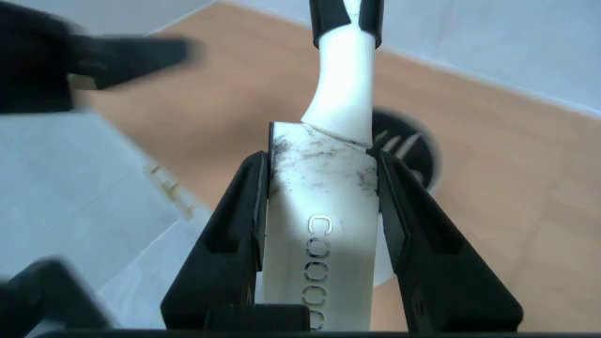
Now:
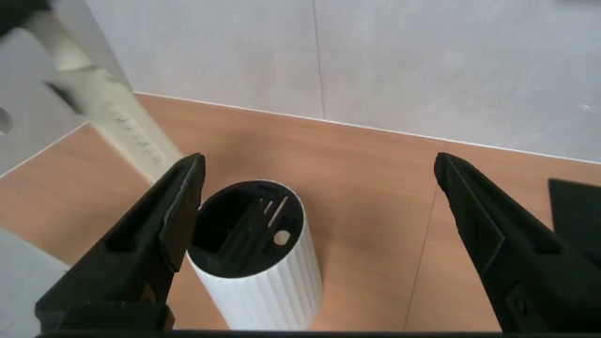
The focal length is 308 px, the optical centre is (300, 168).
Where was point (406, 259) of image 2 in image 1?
[518, 233]
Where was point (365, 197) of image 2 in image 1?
[476, 154]
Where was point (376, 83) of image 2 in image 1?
[525, 17]
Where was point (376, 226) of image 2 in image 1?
[485, 189]
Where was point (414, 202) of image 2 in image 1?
[537, 171]
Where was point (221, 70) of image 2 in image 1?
out of view
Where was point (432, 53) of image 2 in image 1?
out of view
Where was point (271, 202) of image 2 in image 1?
[399, 136]
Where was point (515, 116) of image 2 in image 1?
out of view
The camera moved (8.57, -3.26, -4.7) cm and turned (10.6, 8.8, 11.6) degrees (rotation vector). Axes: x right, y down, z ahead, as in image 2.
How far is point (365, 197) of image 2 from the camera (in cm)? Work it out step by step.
Same point in image 1: (476, 154)
Lens distortion: small
With the camera's turn undone = (476, 154) rotated by (-10.6, -8.8, -11.6) degrees = (418, 182)
Parallax in x = 418 - 365 = 53 px
Pixels from centre = 418 - 300 = 118 px
Depth = (focal length * move right - pixels from centre * move ahead) / parallax = (308 * 8.57 - 118 * (-4.7)) / 53 = (2639.56 - (-554.6)) / 53 = 3194.16 / 53 = 60.3 cm
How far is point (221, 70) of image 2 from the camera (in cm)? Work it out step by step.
Same point in image 1: out of view, so can't triangulate
Depth by eye: about 83.9 cm
